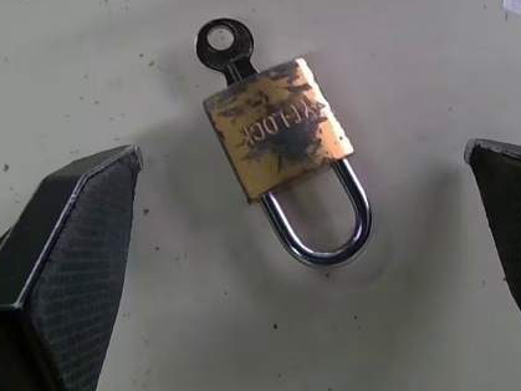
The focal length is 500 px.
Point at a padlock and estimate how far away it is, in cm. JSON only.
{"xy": [277, 130], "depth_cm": 10.0}
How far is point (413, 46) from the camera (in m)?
0.12
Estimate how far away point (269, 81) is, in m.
0.10
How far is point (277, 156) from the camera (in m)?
0.10
